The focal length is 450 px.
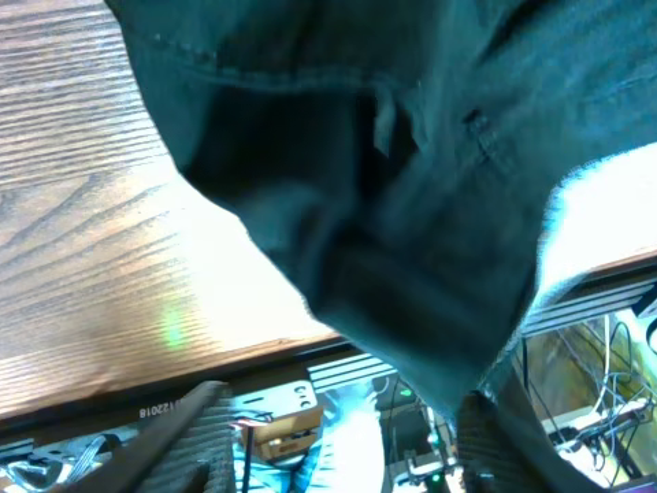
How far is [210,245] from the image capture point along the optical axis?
22.6 cm

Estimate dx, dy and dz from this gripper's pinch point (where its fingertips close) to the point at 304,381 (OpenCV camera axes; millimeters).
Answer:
(-21, 68, 241)

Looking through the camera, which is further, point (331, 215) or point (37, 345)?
point (37, 345)

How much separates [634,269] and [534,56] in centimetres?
28.3

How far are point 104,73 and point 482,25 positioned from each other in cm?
12.8

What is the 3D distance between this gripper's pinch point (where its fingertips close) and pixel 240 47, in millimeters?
114

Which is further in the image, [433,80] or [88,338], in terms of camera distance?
[88,338]

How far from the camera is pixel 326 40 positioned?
14.7 cm

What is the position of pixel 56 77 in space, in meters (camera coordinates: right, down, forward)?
(-0.086, -0.053, 0.143)

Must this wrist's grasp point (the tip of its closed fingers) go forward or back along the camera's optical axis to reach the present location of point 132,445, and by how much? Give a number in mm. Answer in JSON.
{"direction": "back", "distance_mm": 29}

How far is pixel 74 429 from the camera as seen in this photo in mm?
315

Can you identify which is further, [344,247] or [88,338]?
[88,338]

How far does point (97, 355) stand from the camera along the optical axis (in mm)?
289

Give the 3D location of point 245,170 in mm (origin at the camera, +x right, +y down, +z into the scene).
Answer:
(-32, -29, 174)

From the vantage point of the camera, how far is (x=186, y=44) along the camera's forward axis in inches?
5.52

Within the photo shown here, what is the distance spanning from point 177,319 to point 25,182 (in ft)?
0.41

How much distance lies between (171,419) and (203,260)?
16.7 centimetres

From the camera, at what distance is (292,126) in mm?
165

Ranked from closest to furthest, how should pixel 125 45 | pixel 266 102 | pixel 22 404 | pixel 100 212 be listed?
pixel 125 45, pixel 266 102, pixel 100 212, pixel 22 404

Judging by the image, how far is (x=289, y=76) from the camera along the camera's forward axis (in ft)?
0.50

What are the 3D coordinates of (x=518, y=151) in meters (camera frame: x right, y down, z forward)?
(0.081, -0.041, 0.187)

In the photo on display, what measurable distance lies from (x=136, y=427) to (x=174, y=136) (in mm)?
239

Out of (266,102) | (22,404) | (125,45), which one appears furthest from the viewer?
(22,404)

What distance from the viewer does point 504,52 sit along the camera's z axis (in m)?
0.16

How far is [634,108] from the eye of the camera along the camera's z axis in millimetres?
191

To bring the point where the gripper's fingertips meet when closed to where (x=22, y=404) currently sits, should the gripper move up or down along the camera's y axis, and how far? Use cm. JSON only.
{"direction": "down", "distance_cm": 7.8}
